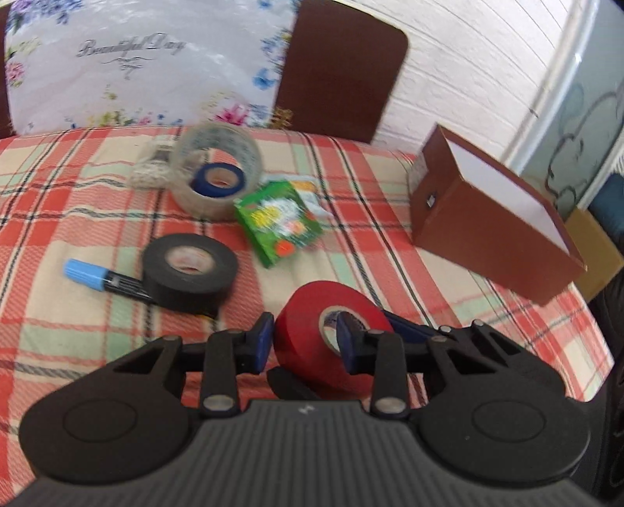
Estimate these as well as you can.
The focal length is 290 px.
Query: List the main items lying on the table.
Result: Tape rolls, a marker, a green packet, a brown box
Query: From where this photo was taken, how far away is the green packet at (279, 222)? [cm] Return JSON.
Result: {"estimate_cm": 24.8}
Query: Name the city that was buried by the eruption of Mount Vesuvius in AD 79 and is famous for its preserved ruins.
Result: The city was Pompeii.
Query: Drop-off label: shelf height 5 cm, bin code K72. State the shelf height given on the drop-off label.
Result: The shelf height on the label is 5 cm.
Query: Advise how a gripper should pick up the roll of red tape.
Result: Close the fingers gently on opposite sides of its outer rim and lift it straight up.
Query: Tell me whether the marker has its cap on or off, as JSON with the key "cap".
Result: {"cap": "on"}
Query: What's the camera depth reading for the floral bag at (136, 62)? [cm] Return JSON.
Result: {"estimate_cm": 29.8}
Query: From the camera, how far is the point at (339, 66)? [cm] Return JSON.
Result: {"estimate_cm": 39.2}
